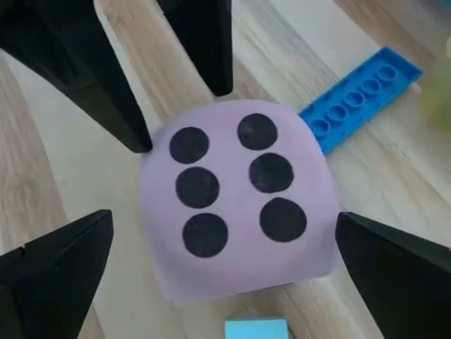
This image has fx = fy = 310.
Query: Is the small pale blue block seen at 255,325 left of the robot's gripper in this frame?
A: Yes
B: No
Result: B: No
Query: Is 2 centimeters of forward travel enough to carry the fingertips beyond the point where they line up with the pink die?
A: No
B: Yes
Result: B: Yes
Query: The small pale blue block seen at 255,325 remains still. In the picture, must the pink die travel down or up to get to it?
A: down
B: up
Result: A: down
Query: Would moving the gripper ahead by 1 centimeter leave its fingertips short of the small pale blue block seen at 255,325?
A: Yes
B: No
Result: A: Yes
